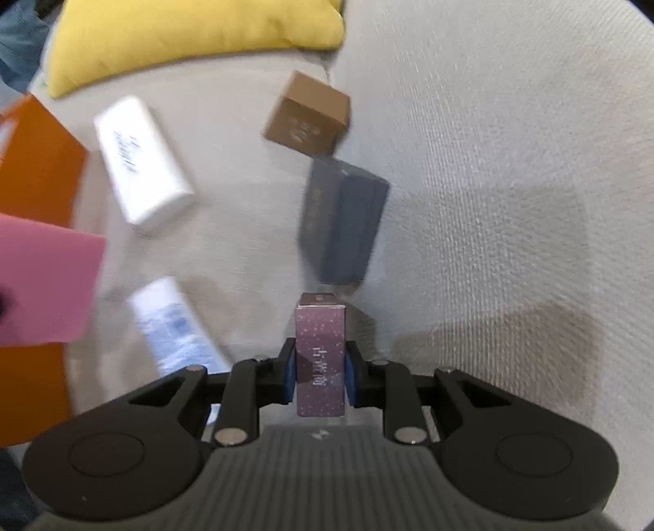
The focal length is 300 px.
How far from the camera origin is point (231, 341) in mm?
218

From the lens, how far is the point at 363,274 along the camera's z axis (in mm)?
195

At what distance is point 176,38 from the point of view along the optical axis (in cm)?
22.6

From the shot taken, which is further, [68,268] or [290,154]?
[290,154]

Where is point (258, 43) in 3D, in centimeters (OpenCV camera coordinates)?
(-6.8, -26.0, 25.8)

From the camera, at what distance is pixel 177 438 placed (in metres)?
0.053

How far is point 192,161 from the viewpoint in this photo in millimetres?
237

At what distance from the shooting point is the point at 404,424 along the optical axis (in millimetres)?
63

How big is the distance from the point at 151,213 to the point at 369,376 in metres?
0.197

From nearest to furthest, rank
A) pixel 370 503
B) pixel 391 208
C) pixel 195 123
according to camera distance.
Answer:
pixel 370 503 < pixel 391 208 < pixel 195 123

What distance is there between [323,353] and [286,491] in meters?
0.082

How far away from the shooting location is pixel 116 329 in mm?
210

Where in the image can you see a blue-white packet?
(176, 327)

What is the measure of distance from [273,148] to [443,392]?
0.239 metres

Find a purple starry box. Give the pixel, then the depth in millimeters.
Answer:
[321,360], 124 millimeters

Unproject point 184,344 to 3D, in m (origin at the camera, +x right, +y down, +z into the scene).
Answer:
(-0.100, 0.047, 0.208)

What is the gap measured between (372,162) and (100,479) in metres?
0.210

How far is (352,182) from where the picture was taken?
0.537 feet
